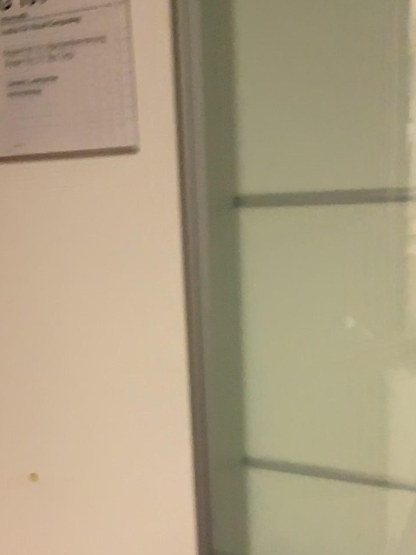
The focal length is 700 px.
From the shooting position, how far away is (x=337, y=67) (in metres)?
0.83

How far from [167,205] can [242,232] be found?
0.11m

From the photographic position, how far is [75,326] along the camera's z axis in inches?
35.5

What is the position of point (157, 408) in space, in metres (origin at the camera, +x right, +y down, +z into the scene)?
(-0.06, 0.16, 0.87)

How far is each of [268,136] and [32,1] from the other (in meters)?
0.32

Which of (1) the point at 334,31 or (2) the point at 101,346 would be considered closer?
(1) the point at 334,31

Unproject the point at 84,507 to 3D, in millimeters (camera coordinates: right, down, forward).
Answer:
(-168, 314, 938)

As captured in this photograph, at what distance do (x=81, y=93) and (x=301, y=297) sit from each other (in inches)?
14.3

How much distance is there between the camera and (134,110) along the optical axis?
823mm

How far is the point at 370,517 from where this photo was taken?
0.89 meters

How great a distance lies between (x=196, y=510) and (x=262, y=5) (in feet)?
2.02

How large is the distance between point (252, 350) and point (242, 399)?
7cm

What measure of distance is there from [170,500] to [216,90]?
52 cm

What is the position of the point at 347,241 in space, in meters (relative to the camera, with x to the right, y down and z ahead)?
(0.17, -0.04, 0.85)

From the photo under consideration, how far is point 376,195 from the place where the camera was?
830 millimetres

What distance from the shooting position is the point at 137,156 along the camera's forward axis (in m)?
0.83

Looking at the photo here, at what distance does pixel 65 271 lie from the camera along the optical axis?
895 mm

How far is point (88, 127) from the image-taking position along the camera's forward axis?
848 mm

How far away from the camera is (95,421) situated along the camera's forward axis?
0.91 metres
